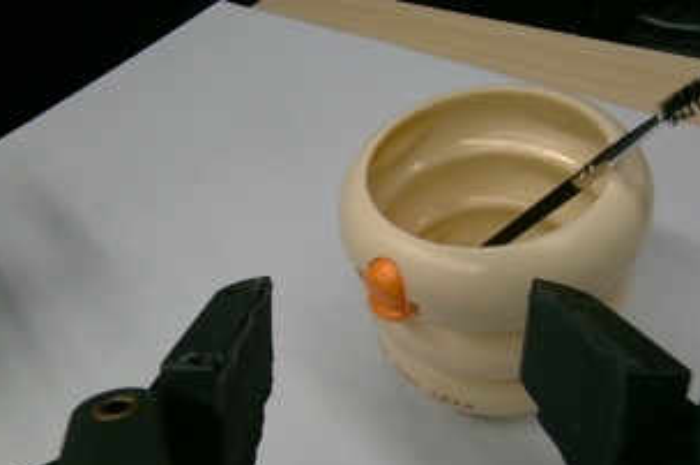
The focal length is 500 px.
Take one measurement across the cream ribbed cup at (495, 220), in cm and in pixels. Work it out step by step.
Real span ≈ 12.0 cm
Edge pixels: (386, 353), (590, 107)
Span in the image = √((590 - 386)² + (353 - 107)²) = 320 px
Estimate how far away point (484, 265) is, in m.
0.141
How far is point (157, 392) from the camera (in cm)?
6.9
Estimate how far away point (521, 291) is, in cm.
14.5
